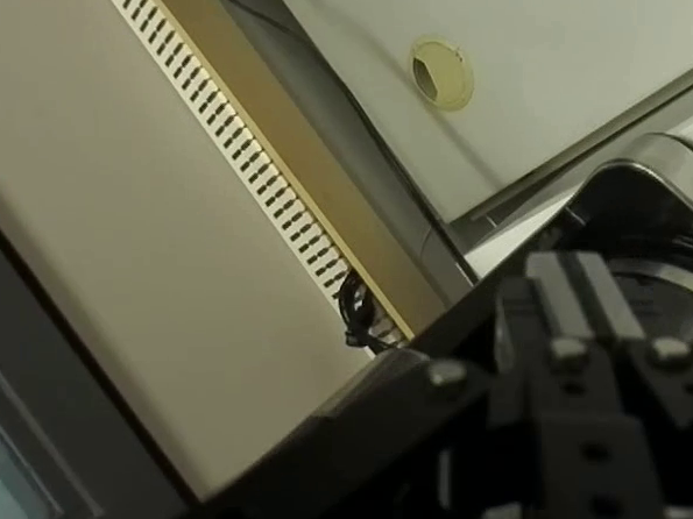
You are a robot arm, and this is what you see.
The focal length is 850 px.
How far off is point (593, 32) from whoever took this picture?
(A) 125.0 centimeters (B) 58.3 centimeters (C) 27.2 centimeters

(B)

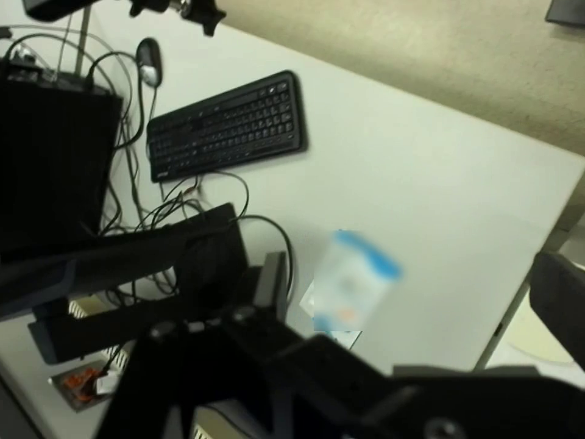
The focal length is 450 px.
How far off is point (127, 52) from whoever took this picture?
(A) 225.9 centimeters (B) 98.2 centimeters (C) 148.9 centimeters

(B)

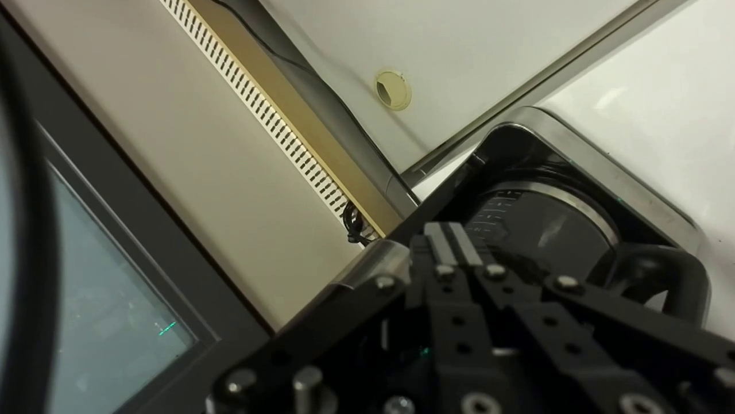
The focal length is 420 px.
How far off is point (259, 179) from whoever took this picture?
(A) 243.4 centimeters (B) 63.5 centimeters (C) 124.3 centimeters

(B)

